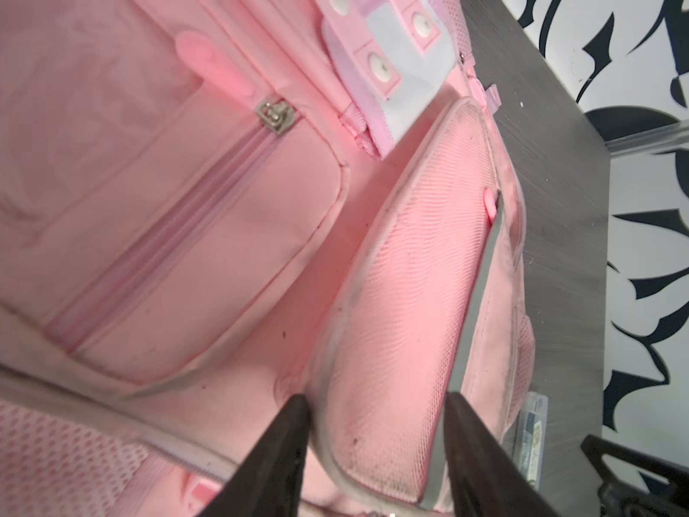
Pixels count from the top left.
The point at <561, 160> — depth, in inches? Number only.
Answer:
18.2
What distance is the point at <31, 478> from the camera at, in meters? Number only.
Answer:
0.105
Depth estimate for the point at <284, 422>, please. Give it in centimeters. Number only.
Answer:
8.1
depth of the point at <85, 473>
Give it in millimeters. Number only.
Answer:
113
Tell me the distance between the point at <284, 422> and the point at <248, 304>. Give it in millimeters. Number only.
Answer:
49
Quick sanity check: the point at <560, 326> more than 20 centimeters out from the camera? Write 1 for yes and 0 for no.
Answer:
1
